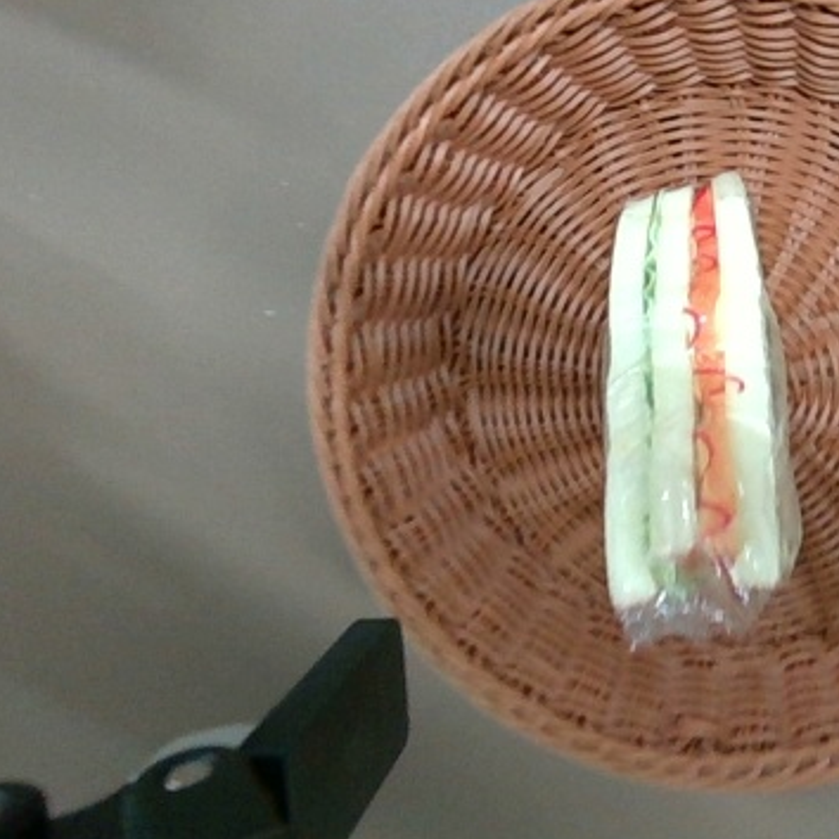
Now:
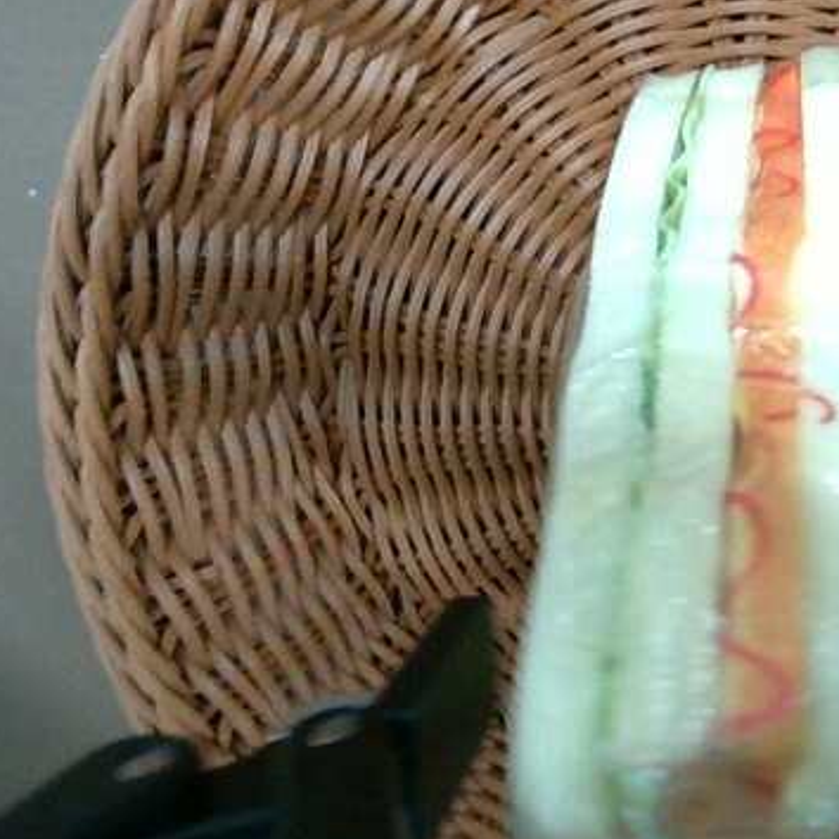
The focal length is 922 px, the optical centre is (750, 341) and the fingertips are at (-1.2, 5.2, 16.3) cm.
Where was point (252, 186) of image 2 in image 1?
[408, 297]
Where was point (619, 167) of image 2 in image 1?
[616, 262]
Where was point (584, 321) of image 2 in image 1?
[610, 355]
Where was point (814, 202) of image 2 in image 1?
[724, 273]
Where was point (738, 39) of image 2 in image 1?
[679, 167]
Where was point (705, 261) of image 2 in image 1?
[670, 314]
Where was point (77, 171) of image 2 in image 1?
[320, 305]
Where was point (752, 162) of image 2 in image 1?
[691, 250]
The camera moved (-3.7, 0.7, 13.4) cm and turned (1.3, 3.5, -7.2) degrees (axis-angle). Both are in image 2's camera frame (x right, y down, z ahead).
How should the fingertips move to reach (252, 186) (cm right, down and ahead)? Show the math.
In image 1: (408, 297)
Lens distortion: small
Corrected for the turn = (408, 297) rotated by (-1.3, -3.5, 7.2) degrees = (350, 270)
Parallax in x = 350 - 252 = 98 px
Pixels from centre = 350 - 750 = -400 px
Depth = (focal length · move right - pixels from centre · move ahead) / parallax = (922 · (-3.7) - (-400) · 13.4) / 98 = (-3411.4 - (-5360)) / 98 = 1948.6 / 98 = 19.9 cm
Right of the camera = (x - centre x) · depth / focal length = (252 - 750) · 19.9 / 922 = -10.7 cm
Down from the camera = (y - centre y) · depth / focal length = (186 - 341) · 19.9 / 922 = -3.3 cm
Offset = (right, down, depth) - fingertips = (-10.7, -3.3, 19.9) - (-1.2, 5.2, 16.3) = (-9.5, -8.5, 3.6) cm
Would the fingertips close on that exact spot? no
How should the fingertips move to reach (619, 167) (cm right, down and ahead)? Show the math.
In image 1: (616, 262)
Lens distortion: small
Corrected for the turn = (616, 262) rotated by (-1.3, -3.5, 7.2) degrees = (568, 262)
Parallax in y = 262 - 167 = 95 px
Pixels from centre = 262 - 341 = -79 px
Depth = (focal length · move down - pixels from centre · move ahead) / parallax = (922 · 0.7 - (-79) · 13.4) / 95 = (645.4 - (-1058.6)) / 95 = 1704 / 95 = 17.9 cm
Right of the camera = (x - centre x) · depth / focal length = (619 - 750) · 17.9 / 922 = -2.5 cm
Down from the camera = (y - centre y) · depth / focal length = (167 - 341) · 17.9 / 922 = -3.4 cm
Offset = (right, down, depth) - fingertips = (-2.5, -3.4, 17.9) - (-1.2, 5.2, 16.3) = (-1.3, -8.6, 1.6) cm
Would the fingertips close on that exact spot? no
